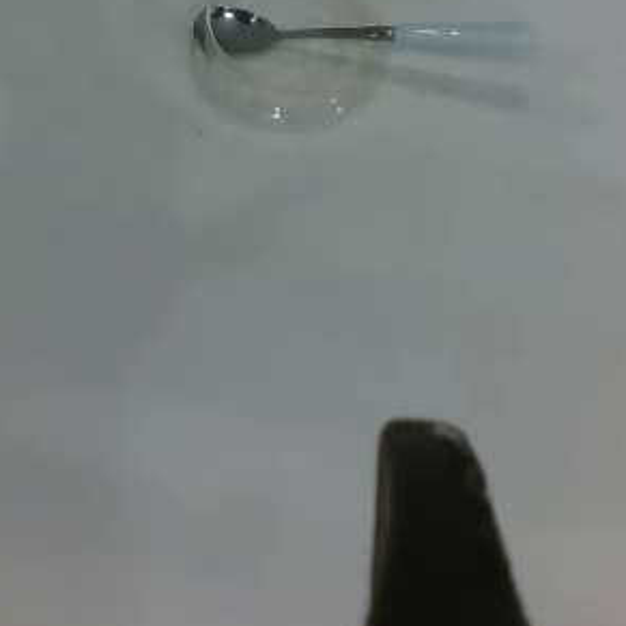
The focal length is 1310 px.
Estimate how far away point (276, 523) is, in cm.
46.3
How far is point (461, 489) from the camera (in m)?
0.108
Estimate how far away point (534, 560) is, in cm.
45.5
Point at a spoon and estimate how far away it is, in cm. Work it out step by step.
Pixel: (244, 33)
Edges: (192, 32), (534, 32)
Apparent span = 534 - 192 = 342 px
Actual span ≈ 14.8 cm
Distance from the camera = focal length · actual span / apparent span = 1310 · 14.8 / 342 = 56.7 cm
